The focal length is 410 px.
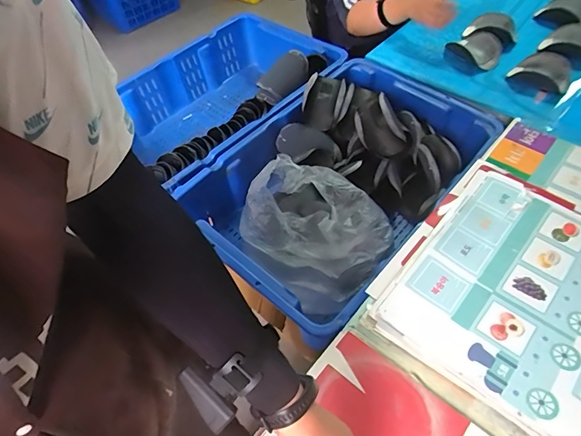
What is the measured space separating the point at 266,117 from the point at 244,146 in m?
0.114

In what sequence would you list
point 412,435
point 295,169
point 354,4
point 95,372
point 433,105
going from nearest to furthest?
point 95,372 < point 412,435 < point 295,169 < point 433,105 < point 354,4

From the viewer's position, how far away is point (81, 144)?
0.290 meters

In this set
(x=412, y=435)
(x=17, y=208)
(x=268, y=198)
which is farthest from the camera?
(x=268, y=198)

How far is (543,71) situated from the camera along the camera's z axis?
41.07 inches

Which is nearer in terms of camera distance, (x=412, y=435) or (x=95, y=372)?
(x=95, y=372)

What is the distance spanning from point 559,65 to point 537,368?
81.6cm

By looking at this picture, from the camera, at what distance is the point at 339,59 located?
114.6cm

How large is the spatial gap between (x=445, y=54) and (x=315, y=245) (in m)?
0.687

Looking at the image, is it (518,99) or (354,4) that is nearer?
(518,99)

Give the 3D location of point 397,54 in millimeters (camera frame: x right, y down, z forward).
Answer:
(306, -466, 1182)

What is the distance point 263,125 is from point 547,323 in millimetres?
691

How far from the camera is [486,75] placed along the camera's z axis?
3.518ft

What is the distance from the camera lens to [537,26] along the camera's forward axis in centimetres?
127.9

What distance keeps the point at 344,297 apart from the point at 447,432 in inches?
12.10

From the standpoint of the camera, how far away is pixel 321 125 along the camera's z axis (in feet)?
3.453

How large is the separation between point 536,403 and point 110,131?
0.629 m

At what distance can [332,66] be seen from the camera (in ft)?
3.776

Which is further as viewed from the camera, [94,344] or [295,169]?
[295,169]

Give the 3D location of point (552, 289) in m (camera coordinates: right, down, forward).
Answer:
(0.433, 0.119, 0.683)

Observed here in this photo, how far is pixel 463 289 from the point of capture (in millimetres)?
680

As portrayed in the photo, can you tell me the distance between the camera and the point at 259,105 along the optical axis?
1.061m

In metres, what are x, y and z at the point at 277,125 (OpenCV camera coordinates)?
(-0.032, -0.226, 1.007)
